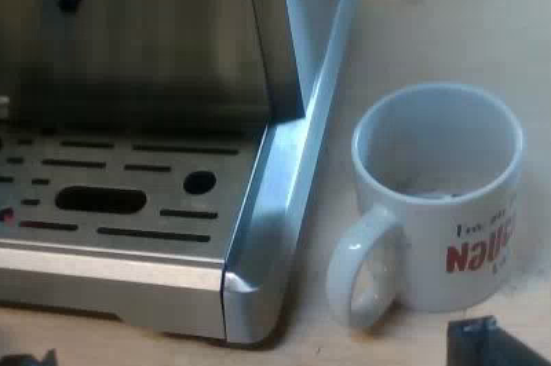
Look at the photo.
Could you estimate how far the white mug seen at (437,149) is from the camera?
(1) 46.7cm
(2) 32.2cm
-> (1)
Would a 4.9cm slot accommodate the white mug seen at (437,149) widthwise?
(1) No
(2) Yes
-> (1)
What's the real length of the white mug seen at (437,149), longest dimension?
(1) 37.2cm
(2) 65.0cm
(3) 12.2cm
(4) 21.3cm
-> (3)
